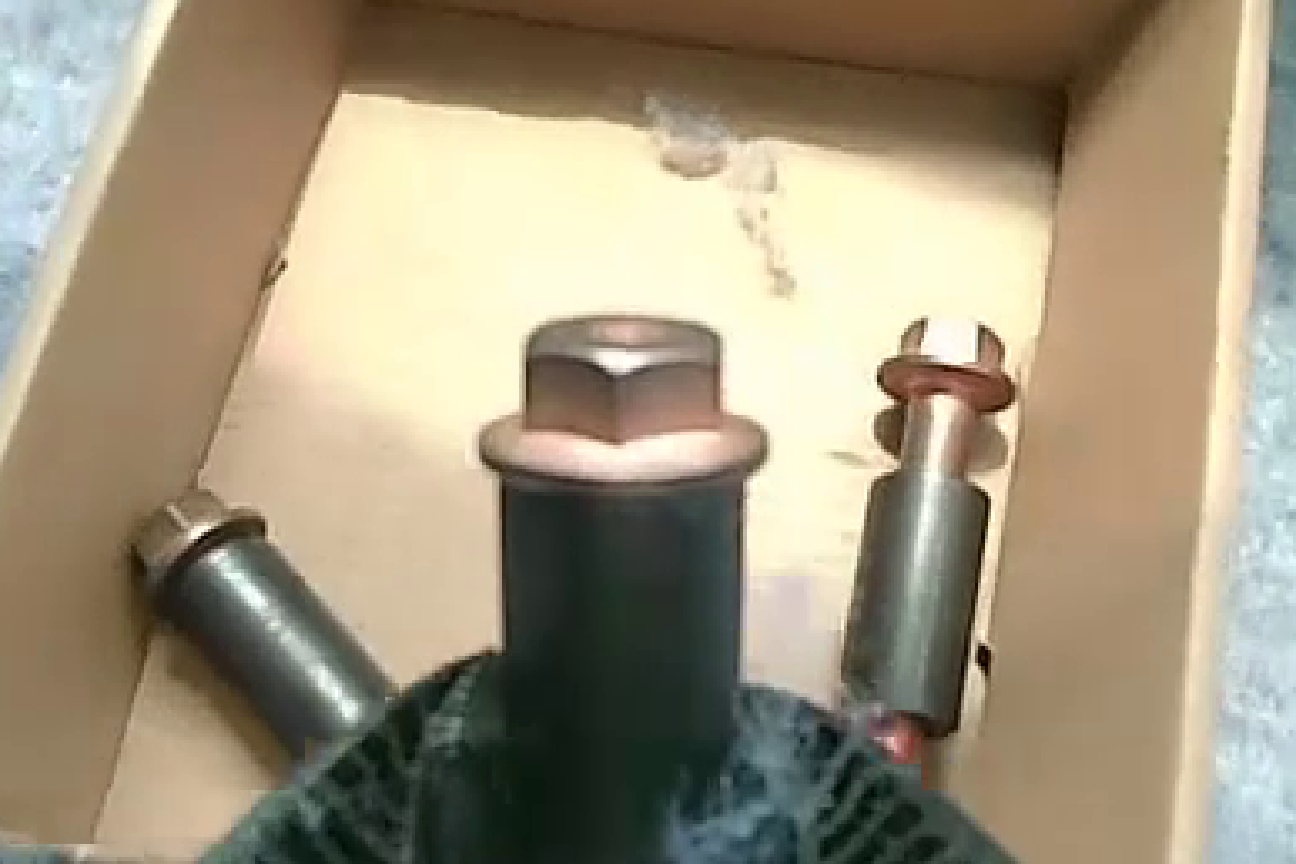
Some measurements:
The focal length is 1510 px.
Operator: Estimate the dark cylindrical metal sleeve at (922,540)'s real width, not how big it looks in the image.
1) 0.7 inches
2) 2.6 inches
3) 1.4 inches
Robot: 1
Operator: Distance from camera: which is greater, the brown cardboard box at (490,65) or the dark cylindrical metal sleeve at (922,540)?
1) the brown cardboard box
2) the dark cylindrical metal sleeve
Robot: 1
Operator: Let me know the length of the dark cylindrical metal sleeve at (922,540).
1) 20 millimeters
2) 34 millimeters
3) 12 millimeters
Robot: 2
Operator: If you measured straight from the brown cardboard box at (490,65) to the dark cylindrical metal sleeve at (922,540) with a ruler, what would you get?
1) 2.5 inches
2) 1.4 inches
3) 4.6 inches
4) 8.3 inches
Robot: 3
